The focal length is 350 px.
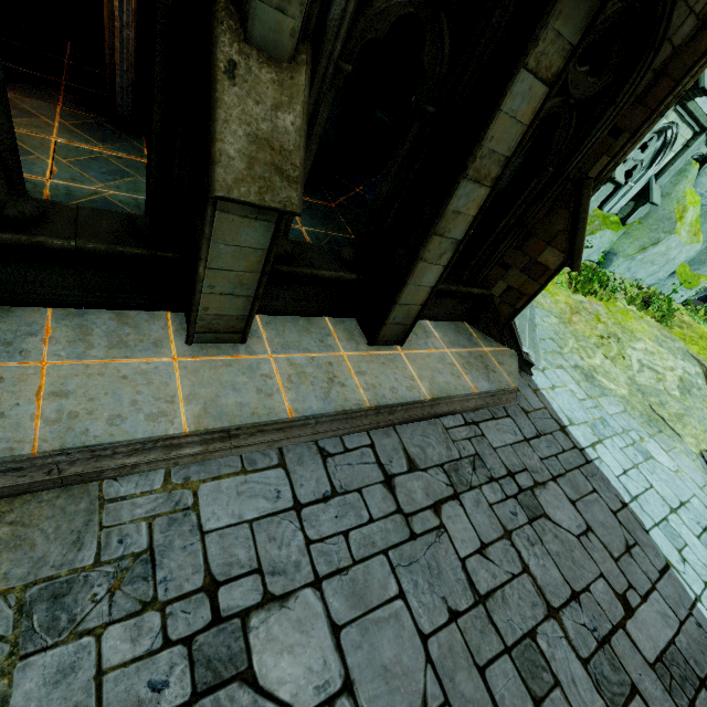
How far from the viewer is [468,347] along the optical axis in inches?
270

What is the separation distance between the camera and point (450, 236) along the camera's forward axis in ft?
15.4

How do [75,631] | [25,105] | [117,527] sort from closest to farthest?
[75,631]
[117,527]
[25,105]

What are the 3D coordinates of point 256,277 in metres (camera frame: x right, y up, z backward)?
(-1.05, 0.82, -3.83)

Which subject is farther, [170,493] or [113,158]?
[113,158]

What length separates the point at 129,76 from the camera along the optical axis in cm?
527

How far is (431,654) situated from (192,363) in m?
3.82

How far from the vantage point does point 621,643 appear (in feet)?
14.0

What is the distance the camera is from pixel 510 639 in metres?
3.76

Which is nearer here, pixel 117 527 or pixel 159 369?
pixel 117 527

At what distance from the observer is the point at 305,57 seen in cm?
291

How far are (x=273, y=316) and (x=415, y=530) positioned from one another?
337 centimetres

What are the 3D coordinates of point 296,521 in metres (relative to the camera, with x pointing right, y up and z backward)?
(-0.59, -1.74, -3.65)

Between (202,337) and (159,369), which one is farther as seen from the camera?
(202,337)

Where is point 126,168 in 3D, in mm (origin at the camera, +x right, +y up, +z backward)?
(-3241, 2642, -5047)

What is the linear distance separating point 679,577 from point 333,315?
22.2 ft

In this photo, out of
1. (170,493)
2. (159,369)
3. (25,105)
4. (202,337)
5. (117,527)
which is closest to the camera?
(117,527)

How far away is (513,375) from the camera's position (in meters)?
6.86

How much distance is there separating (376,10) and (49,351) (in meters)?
4.38

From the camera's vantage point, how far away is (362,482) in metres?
4.27

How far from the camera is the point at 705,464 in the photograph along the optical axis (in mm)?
8383

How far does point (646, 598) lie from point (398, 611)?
4008 millimetres

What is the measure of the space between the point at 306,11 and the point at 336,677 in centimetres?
532
